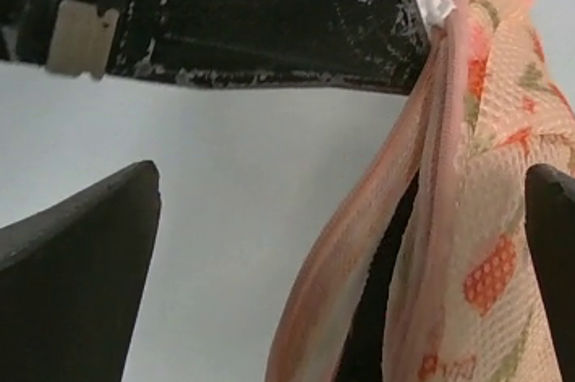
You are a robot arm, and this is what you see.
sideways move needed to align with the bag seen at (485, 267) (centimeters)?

right 3.8

